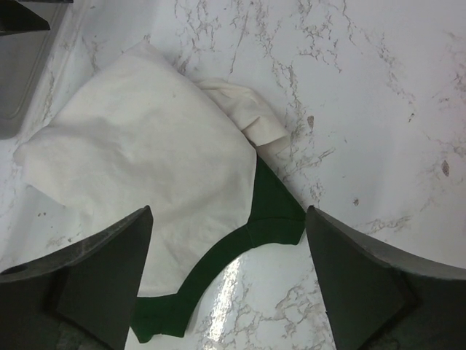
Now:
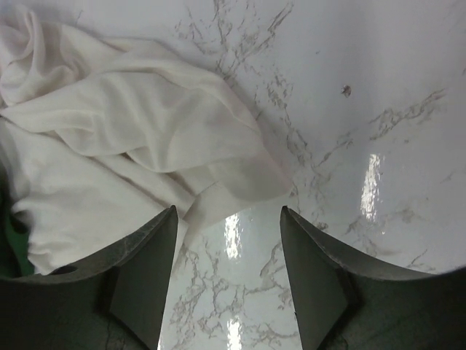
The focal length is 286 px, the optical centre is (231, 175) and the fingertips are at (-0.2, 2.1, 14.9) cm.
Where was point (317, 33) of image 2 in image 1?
[345, 167]
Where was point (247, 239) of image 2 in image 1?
[273, 279]
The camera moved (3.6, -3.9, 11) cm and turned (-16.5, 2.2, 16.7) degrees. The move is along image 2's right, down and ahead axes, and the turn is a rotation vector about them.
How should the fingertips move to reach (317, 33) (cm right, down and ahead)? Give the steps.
Same point in image 1: (345, 167)
Lens distortion: small
With the camera's turn undone = (345, 167) rotated by (16.5, -2.2, -16.7) degrees = (320, 50)
Disparity in y = 50 − 33 = 17 px
Pixels from centre = 50 − 175 = -125 px
Depth = (focal length × move down − pixels from centre × move ahead) ÷ disparity = (286 × (-3.9) − (-125) × 11) ÷ 17 = (-1115.4 − (-1375)) ÷ 17 = 259.6 ÷ 17 = 15.3 cm
Right of the camera = (x − centre x) × depth ÷ focal length = (317 − 231) × 15.3 ÷ 286 = 4.6 cm
Down from the camera = (y − centre y) × depth ÷ focal length = (33 − 175) × 15.3 ÷ 286 = -7.6 cm
Offset = (right, down, depth) − fingertips = (4.6, -7.6, 15.3) − (-0.2, 2.1, 14.9) = (4.8, -9.7, 0.4) cm
Between the fingers? no
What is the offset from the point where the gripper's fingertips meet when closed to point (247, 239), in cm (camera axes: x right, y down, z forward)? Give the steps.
Same point in image 1: (273, 279)
Lens distortion: small
With the camera's turn undone = (273, 279) rotated by (16.5, -2.2, -16.7) degrees = (275, 180)
Disparity in y = 180 − 239 = -59 px
Pixels from centre = 180 − 175 = 5 px
Depth = (focal length × move down − pixels from centre × move ahead) ÷ disparity = (286 × (-3.9) − 5 × 11) ÷ (-59) = (-1115.4 − 55) ÷ (-59) = -1170.4 ÷ (-59) = 19.8 cm
Right of the camera = (x − centre x) × depth ÷ focal length = (247 − 231) × 19.8 ÷ 286 = 1.1 cm
Down from the camera = (y − centre y) × depth ÷ focal length = (239 − 175) × 19.8 ÷ 286 = 4.4 cm
Offset = (right, down, depth) − fingertips = (1.1, 4.4, 19.8) − (-0.2, 2.1, 14.9) = (1.3, 2.3, 4.9) cm
Between the fingers? no
